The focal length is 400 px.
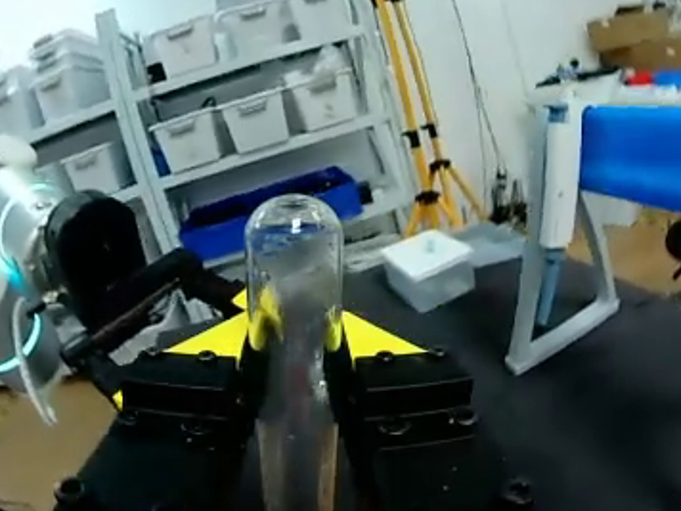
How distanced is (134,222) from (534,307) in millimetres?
371

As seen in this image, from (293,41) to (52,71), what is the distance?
3.895 ft

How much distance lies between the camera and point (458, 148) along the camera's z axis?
2.482 metres

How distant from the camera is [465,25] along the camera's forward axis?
2262mm

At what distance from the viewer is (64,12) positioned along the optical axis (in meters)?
1.686

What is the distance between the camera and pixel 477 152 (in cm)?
252.0

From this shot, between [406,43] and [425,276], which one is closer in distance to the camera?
[425,276]

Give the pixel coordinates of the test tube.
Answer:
(295, 278)

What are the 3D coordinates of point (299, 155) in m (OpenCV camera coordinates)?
(-0.239, -0.581, 2.302)

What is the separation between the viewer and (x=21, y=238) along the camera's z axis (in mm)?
276

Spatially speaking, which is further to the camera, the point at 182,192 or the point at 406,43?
the point at 182,192

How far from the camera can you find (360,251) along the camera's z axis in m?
2.073

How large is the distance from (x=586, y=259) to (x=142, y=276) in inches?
81.74

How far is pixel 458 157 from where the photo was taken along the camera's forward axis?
250.3 centimetres

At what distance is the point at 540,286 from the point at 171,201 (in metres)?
1.836

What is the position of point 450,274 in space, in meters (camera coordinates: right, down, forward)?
(0.159, 0.032, 0.574)

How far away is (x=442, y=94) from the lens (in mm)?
2349

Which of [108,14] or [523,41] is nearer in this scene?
[108,14]
